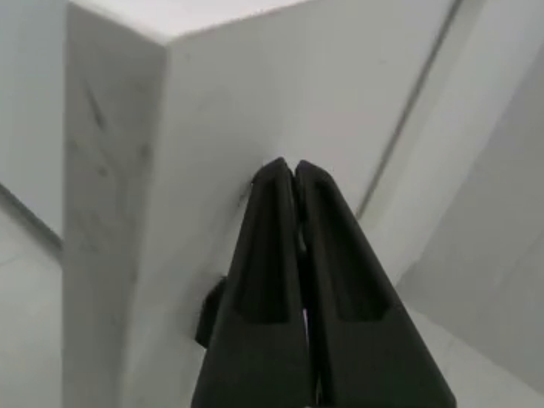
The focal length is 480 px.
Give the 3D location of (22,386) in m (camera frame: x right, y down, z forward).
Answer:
(-0.398, 0.292, 0.774)

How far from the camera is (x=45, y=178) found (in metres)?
0.97

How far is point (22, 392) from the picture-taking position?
2.518 ft

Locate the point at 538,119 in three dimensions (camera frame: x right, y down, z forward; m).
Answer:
(0.459, -0.146, 0.836)

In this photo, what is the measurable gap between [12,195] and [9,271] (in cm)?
24.2

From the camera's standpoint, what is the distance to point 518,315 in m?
1.01

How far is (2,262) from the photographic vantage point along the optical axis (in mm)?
961

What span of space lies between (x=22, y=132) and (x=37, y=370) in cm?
46.1

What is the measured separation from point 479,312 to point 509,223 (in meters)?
0.23

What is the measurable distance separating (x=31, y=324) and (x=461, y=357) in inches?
34.07

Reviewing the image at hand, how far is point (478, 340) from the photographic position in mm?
1078

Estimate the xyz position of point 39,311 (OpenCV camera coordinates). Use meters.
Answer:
(-0.428, 0.198, 0.890)

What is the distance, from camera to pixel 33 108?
35.25 inches

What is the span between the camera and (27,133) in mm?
953

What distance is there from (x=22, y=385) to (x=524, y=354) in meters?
0.97

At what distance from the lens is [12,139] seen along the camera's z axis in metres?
0.99

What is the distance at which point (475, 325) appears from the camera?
1.07 m
